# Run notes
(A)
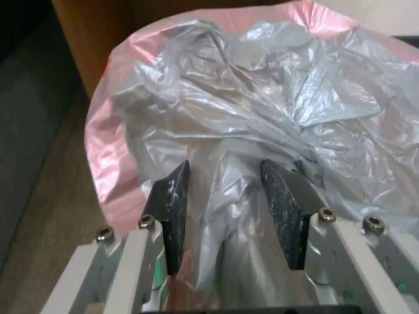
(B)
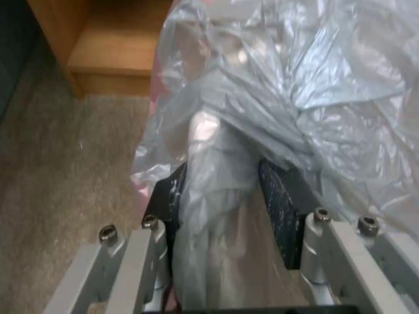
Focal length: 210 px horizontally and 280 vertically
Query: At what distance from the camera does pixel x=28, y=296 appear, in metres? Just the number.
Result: 0.319
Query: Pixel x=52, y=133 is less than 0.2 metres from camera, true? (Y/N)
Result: N
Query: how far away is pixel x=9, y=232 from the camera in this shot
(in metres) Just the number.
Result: 0.343
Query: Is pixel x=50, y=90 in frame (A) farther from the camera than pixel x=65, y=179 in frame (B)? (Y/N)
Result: Y
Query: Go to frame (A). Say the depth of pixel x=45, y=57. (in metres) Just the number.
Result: 0.472
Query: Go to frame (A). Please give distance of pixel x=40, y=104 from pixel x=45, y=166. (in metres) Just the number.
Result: 0.103
